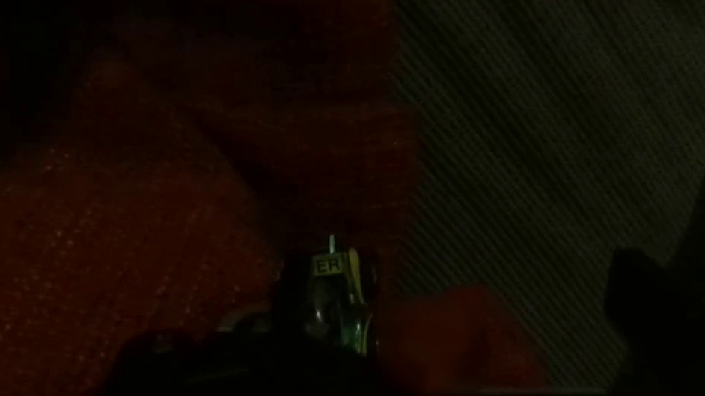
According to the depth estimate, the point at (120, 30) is 24.3 centimetres from the camera.
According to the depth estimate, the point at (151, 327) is 18.7 centimetres from the camera.
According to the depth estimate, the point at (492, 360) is 30.9 centimetres from the camera.
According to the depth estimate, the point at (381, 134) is 28.0 centimetres from the camera.
